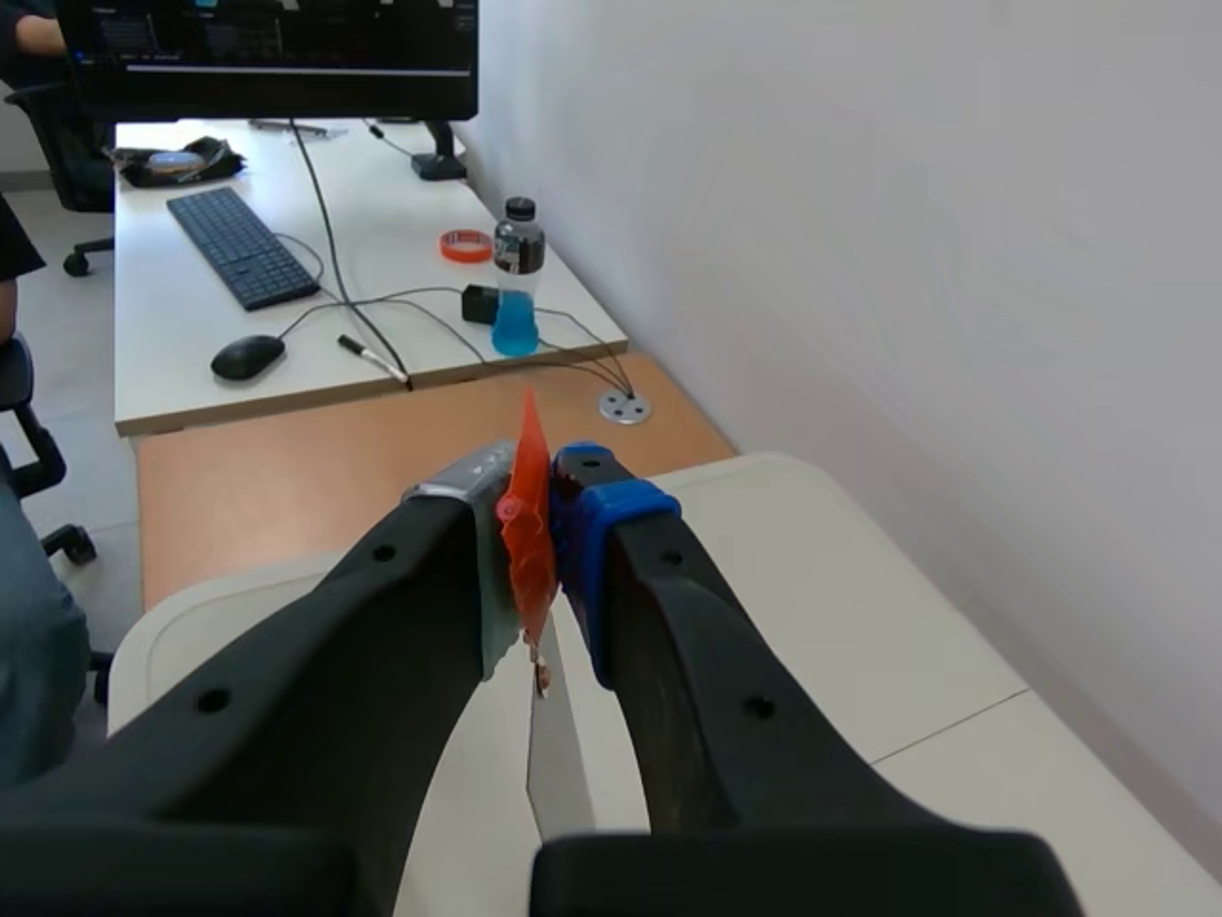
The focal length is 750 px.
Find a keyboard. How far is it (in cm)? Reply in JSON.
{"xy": [239, 247], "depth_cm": 119.8}
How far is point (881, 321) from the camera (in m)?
0.750
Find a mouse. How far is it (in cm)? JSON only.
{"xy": [243, 358], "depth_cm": 97.0}
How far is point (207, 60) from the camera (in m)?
1.134
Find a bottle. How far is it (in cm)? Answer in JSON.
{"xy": [520, 237], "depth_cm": 97.7}
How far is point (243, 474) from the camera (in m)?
0.857
